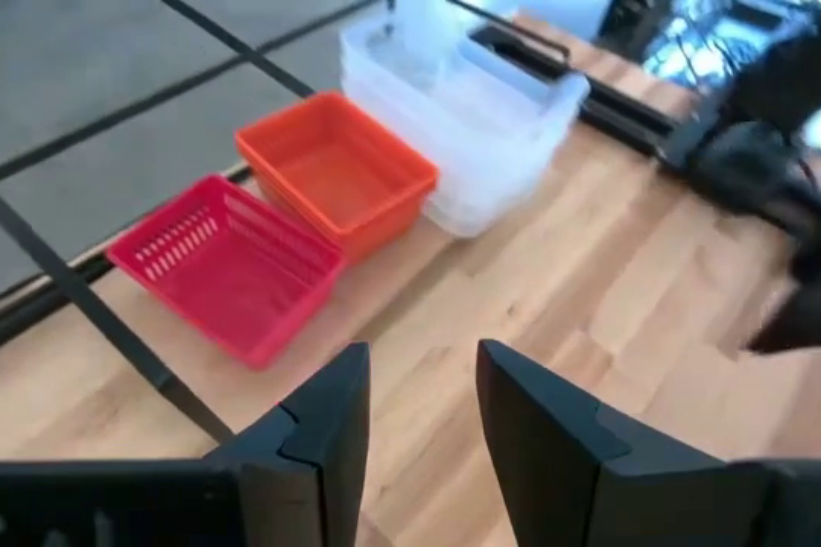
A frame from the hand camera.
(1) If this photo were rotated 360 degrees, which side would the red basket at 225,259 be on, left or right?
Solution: left
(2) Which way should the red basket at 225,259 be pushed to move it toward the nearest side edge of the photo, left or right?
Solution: left
